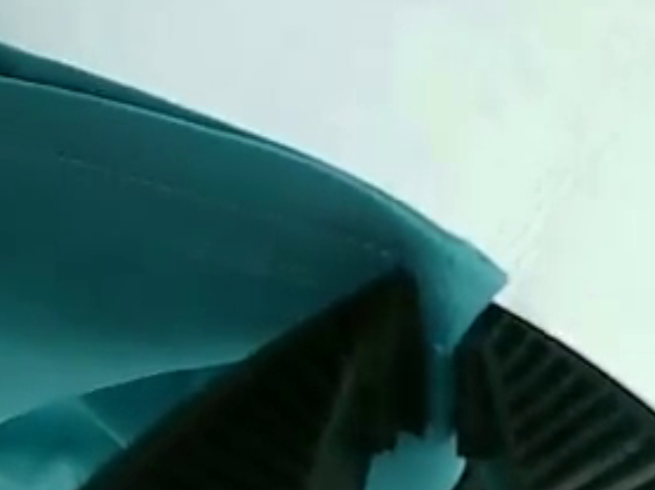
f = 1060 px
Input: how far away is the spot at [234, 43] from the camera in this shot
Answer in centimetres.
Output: 36.1 centimetres
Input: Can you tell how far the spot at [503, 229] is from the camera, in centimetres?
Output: 38.5 centimetres
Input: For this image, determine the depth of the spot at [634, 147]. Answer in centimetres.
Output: 41.3 centimetres
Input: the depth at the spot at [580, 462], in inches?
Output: 4.0 inches
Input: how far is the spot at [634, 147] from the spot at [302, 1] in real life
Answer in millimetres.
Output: 146 millimetres
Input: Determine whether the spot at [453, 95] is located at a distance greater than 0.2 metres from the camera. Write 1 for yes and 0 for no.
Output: 1
